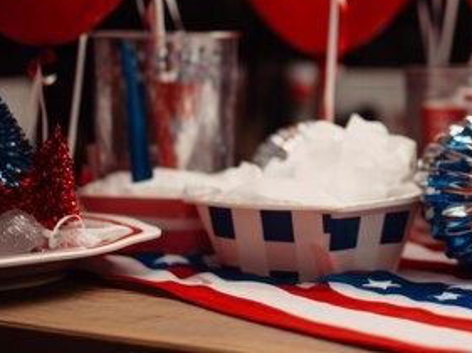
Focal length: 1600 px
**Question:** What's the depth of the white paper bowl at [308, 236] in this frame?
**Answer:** 1.090 m

